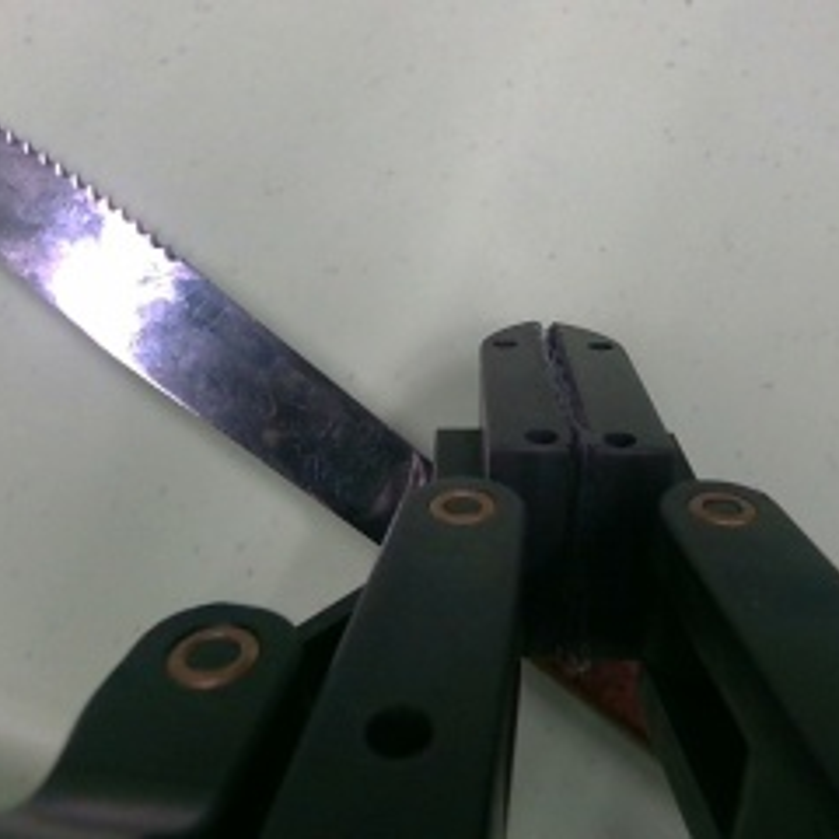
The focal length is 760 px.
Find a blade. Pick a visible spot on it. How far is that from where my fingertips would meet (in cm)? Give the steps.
Where the fingertips would meet: at (526, 387), depth ≈ 10.8 cm
Blade: at (131, 291), depth ≈ 10.2 cm
Forward = object depth - fingertip depth = 10.2 - 10.8 = -0.6 cm
Right of the fingertips ≈ -5.3 cm
Down from the fingertips ≈ -1.3 cm
Straight-line distance = √(forward² + right² + down²) = √((-0.6)² + (-5.3)² + (-1.3)²) = 5.5 cm
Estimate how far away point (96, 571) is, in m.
0.100
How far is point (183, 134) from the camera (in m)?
0.104
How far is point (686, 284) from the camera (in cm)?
11.5
